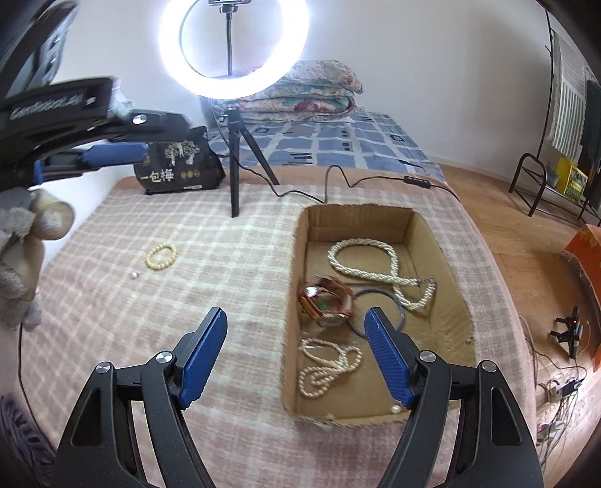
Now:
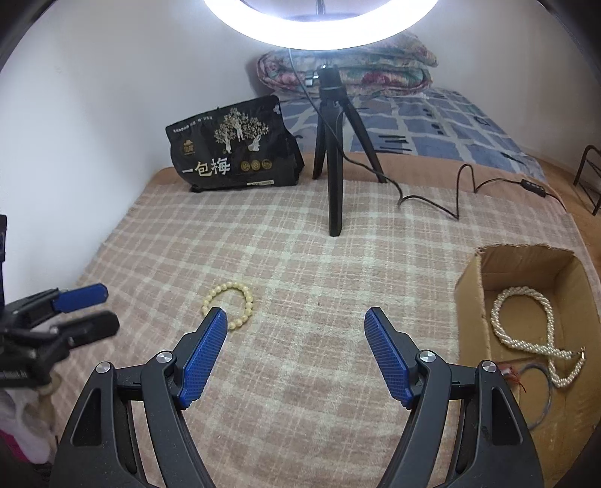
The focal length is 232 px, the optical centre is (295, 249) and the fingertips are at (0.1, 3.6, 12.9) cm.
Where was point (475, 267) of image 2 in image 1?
[304, 219]
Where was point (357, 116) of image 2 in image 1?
[252, 140]
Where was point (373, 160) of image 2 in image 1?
[267, 169]
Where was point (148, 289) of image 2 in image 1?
[112, 253]
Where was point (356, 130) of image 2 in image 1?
[252, 148]
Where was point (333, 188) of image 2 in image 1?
[232, 187]
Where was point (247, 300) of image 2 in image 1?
[173, 252]
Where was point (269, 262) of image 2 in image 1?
[190, 232]
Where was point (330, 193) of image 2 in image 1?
[230, 189]
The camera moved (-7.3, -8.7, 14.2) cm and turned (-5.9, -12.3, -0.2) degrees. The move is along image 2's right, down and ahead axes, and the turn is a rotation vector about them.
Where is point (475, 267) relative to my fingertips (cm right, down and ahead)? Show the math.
Match in image 1: (304, 219)
Lens distortion: too large to triangulate
Estimated depth ≈ 13.8 cm
Right of the camera ≈ 13.8 cm
Down from the camera ≈ 1.4 cm
Offset = (right, down, depth) - fingertips = (13.8, 1.4, 13.8) - (0.1, 3.6, 12.9) = (13.7, -2.2, 0.9) cm
If I closed now, would that point be between the fingertips? no
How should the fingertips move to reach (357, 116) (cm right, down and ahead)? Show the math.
Match in image 1: (252, 140)
Lens distortion: too large to triangulate
Estimated depth ≈ 24.1 cm
Right of the camera ≈ 7.4 cm
Down from the camera ≈ -16.1 cm
Offset = (right, down, depth) - fingertips = (7.4, -16.1, 24.1) - (0.1, 3.6, 12.9) = (7.3, -19.7, 11.2) cm
If I closed now, would that point be between the fingertips? no
